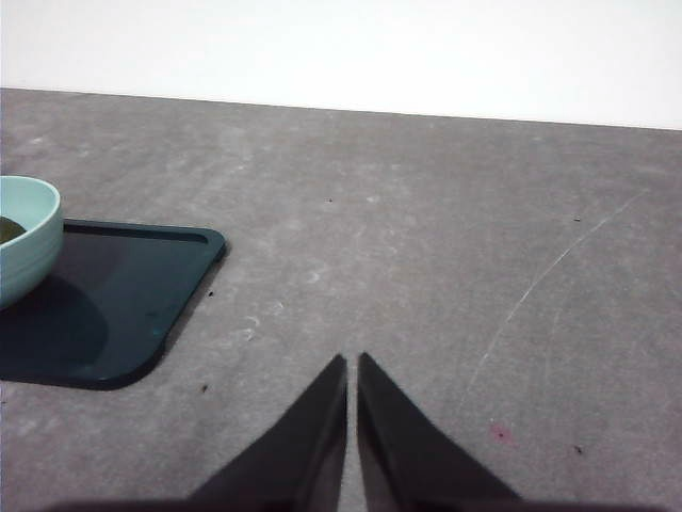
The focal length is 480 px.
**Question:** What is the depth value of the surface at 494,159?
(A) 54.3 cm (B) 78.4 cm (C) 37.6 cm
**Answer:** A

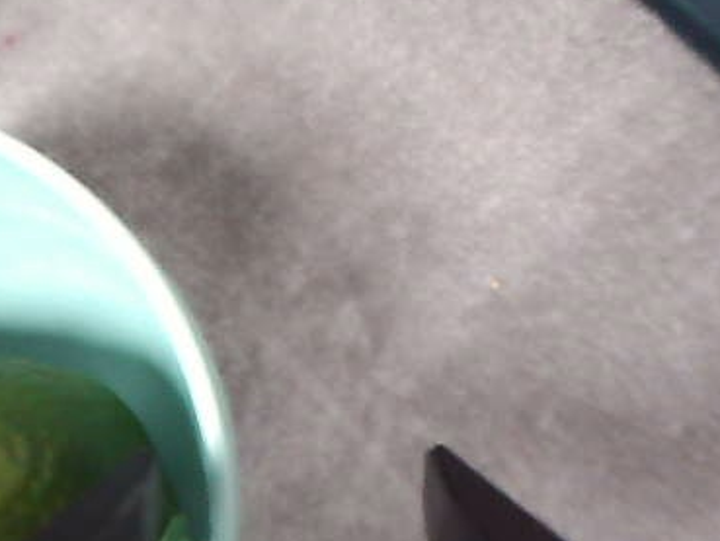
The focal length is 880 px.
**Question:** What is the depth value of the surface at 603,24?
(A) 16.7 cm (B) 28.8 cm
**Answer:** A

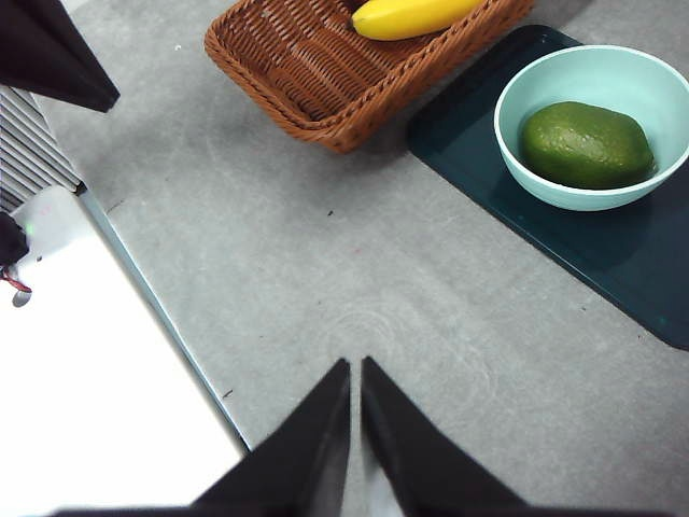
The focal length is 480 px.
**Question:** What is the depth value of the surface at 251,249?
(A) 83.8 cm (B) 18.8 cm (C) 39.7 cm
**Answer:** C

